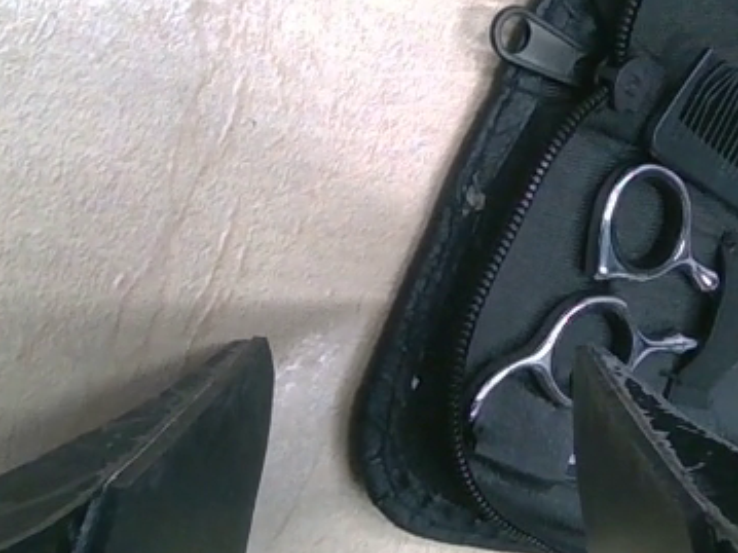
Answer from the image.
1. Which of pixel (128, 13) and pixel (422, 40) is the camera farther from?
pixel (422, 40)
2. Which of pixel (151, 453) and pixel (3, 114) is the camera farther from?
pixel (3, 114)
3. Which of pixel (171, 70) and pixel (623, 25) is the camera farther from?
pixel (623, 25)
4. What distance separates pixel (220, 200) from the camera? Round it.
6 in
